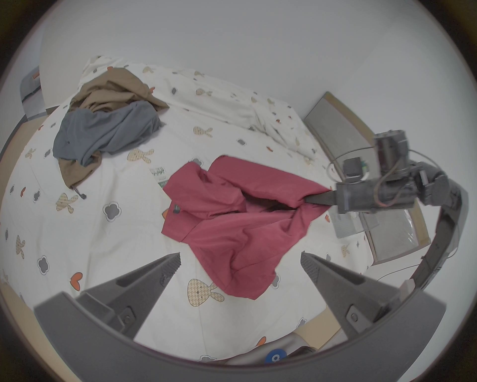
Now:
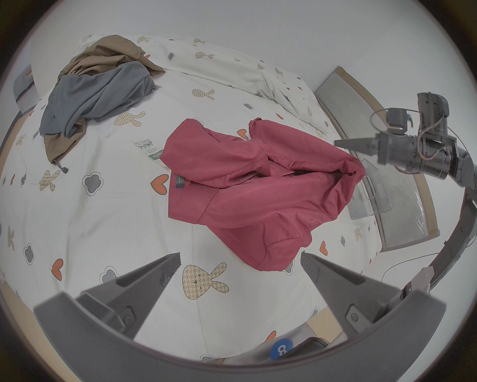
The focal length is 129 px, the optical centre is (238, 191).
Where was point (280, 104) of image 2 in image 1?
[270, 136]
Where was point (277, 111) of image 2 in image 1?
[267, 144]
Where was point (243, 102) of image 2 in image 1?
[237, 138]
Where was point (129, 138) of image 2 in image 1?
[142, 174]
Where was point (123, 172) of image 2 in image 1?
[138, 204]
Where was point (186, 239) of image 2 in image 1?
[190, 258]
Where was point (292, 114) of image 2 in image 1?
[281, 145]
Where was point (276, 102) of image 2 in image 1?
[267, 134]
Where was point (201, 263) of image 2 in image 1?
[202, 278]
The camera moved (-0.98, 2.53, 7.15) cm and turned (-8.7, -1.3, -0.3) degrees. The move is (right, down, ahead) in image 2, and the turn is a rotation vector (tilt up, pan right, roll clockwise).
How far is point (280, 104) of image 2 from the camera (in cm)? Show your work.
Same point in image 1: (270, 136)
Lens distortion: too large to triangulate
Depth by eye ≈ 54.5 cm
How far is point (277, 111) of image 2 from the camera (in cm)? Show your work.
Same point in image 1: (267, 144)
Lens distortion: too large to triangulate
Depth by eye ≈ 50.4 cm
